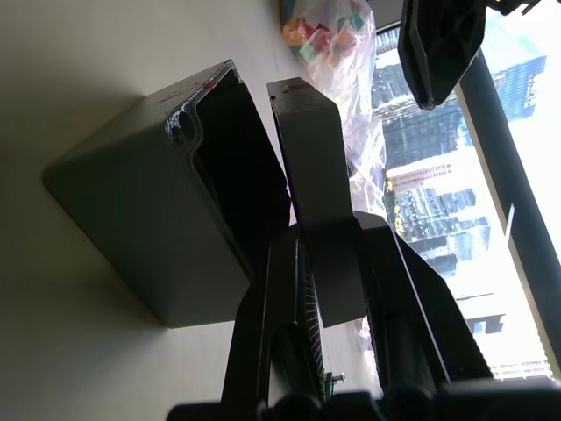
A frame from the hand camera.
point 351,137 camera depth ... 16.4 inches
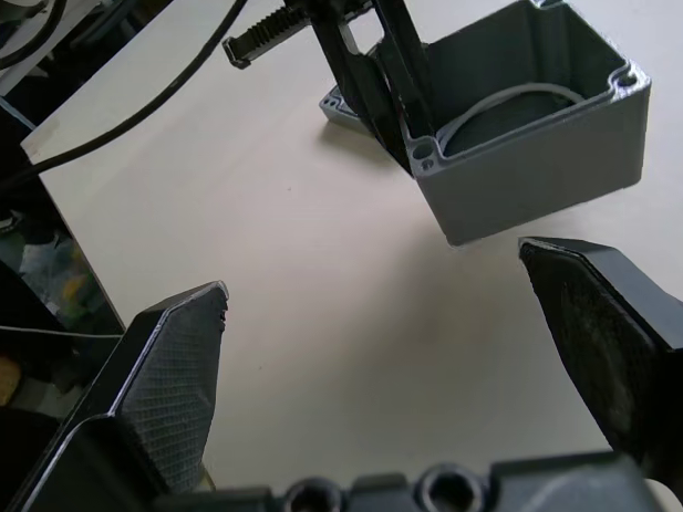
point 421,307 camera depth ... 7.9 inches
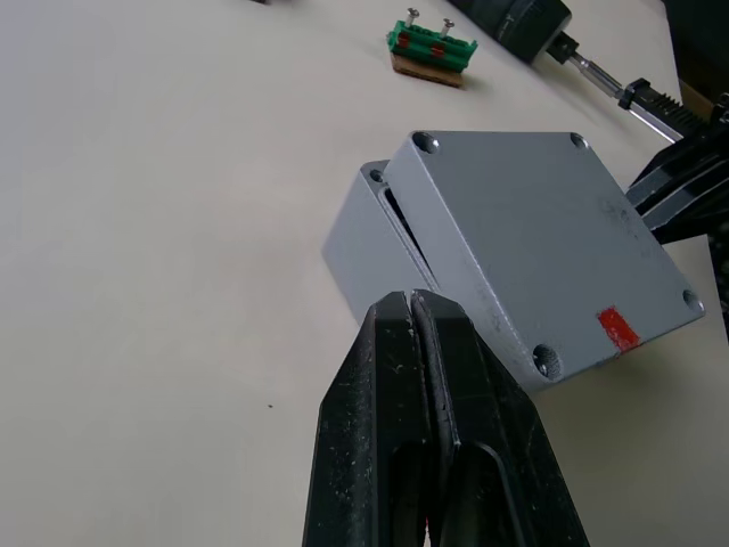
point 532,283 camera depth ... 4.0 inches
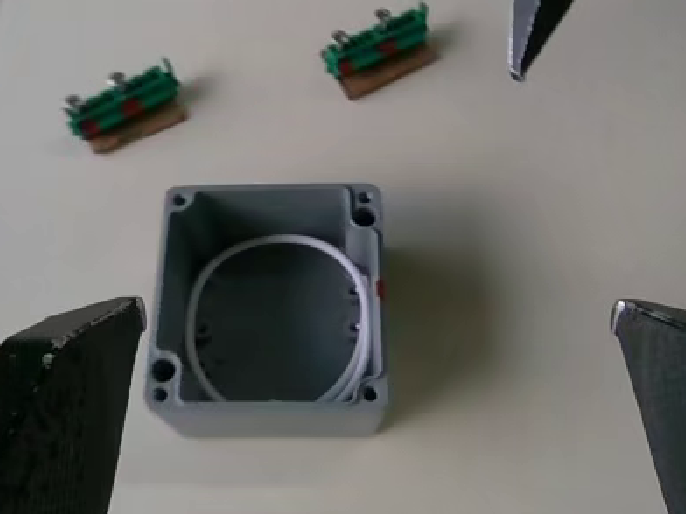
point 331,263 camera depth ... 9.3 inches
